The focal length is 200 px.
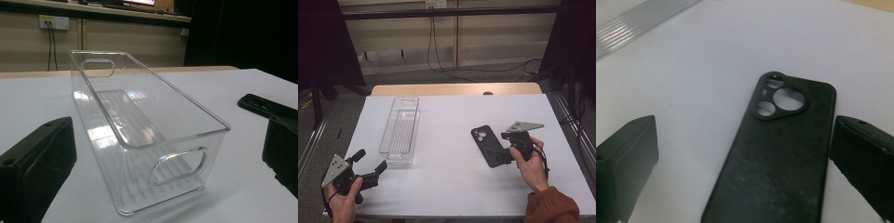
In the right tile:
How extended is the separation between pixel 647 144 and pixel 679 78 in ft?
0.56

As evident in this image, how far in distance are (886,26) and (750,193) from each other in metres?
0.27

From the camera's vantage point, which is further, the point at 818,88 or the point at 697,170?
the point at 818,88

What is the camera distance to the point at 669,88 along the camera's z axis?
231 millimetres

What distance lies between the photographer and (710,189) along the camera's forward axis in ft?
0.54

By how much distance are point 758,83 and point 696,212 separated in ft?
0.44

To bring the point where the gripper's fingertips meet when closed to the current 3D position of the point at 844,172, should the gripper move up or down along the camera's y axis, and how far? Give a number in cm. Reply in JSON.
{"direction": "down", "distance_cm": 2.0}

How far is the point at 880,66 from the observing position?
0.770 feet

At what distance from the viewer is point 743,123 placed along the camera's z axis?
0.610ft

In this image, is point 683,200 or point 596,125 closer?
point 683,200

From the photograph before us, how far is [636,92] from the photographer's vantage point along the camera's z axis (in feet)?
0.75

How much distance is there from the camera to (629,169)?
0.07 metres

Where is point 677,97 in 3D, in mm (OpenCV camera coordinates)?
(-76, -16, 223)

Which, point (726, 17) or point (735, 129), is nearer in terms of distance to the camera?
point (735, 129)

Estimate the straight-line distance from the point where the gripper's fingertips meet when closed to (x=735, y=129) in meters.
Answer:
0.08

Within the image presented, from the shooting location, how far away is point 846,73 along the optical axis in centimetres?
23.2

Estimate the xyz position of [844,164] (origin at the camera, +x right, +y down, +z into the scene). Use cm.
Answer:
(4.3, 2.3, 9.2)

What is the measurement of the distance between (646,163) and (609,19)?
268mm

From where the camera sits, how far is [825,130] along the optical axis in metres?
0.18

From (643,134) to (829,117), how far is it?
0.16 meters

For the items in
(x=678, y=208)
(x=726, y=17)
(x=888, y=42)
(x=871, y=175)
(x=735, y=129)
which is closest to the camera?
(x=871, y=175)

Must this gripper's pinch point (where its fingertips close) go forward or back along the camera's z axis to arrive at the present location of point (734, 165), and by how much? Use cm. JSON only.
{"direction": "forward", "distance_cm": 5.0}

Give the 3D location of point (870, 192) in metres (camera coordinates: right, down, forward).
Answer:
(0.046, 0.030, 0.079)

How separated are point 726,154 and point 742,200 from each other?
4.5 centimetres

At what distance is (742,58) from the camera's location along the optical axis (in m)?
0.26

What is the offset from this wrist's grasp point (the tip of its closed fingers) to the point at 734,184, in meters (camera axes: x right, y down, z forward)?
(-0.007, 0.050, 0.042)

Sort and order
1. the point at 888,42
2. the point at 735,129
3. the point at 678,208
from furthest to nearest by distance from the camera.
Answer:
1. the point at 888,42
2. the point at 735,129
3. the point at 678,208
